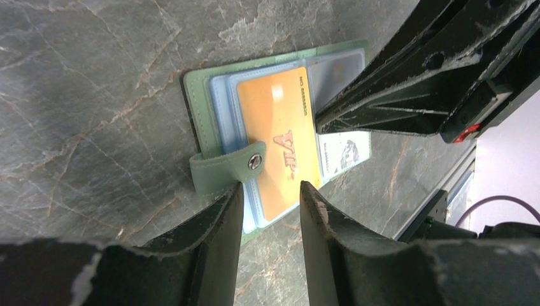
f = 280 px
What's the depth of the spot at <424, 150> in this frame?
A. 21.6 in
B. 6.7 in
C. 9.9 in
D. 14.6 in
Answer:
D.
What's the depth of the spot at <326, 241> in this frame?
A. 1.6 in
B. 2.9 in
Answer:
B.
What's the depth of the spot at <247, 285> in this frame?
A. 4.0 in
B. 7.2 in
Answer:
B.
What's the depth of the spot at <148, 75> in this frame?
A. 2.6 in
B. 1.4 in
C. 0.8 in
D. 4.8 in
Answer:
D.
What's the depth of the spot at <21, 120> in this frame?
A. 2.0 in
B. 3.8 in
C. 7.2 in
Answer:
B.
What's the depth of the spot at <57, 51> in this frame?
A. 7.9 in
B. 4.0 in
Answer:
B.
